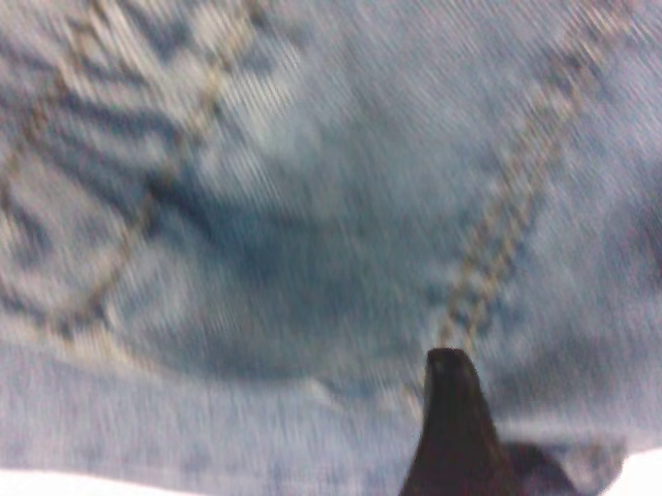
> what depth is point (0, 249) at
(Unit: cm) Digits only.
20.7
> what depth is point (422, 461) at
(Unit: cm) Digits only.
8.8
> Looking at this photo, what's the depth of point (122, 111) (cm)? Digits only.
19.3
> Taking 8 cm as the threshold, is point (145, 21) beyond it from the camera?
yes
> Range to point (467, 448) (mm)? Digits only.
90
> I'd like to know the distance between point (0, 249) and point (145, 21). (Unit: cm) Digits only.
8.8
